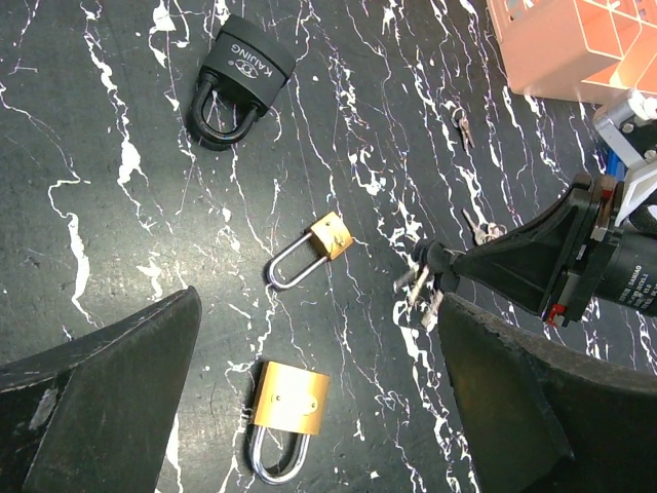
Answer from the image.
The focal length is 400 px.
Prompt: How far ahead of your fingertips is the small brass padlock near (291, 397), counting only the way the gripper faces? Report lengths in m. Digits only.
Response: 0.011

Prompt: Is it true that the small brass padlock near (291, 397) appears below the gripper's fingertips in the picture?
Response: yes

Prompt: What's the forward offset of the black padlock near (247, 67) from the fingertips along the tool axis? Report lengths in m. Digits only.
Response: 0.191

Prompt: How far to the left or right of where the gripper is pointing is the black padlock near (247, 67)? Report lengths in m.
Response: left by 0.050

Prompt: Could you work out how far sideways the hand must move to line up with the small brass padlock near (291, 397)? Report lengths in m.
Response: left by 0.017

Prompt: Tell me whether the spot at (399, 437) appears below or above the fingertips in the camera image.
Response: below

